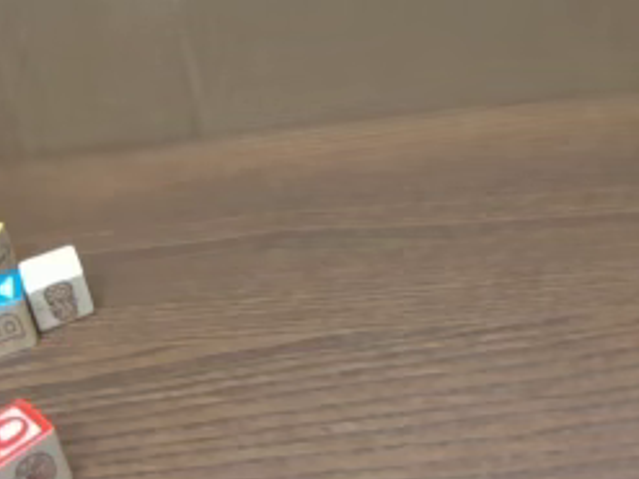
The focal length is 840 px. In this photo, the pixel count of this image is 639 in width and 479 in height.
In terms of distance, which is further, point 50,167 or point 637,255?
point 50,167

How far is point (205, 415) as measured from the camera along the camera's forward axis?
0.387 metres

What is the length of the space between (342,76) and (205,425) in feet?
1.050

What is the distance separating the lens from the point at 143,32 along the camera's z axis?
0.612 m

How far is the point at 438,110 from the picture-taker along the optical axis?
2.060 ft

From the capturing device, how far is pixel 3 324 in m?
0.438

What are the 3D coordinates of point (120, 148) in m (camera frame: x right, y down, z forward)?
(-0.158, -0.073, 0.663)

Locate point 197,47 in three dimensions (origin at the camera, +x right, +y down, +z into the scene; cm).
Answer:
(-9.1, -14.3, 61.5)

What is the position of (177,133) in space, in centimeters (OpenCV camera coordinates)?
(-11.1, -8.4, 65.3)

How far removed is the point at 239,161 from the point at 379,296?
8.05 inches

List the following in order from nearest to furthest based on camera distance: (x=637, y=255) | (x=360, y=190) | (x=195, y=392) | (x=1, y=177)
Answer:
(x=195, y=392), (x=637, y=255), (x=360, y=190), (x=1, y=177)

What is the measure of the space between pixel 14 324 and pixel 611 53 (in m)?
0.438

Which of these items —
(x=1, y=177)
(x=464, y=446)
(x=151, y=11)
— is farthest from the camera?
(x=1, y=177)

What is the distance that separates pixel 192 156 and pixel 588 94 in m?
0.297

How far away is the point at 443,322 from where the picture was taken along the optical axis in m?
0.417

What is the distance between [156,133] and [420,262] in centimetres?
28.1

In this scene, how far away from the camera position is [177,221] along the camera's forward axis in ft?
1.780

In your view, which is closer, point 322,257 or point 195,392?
point 195,392

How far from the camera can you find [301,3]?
59.2cm

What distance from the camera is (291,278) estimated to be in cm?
47.0

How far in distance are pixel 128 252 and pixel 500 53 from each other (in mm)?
299

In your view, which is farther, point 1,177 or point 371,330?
point 1,177

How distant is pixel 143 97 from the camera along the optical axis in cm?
63.9
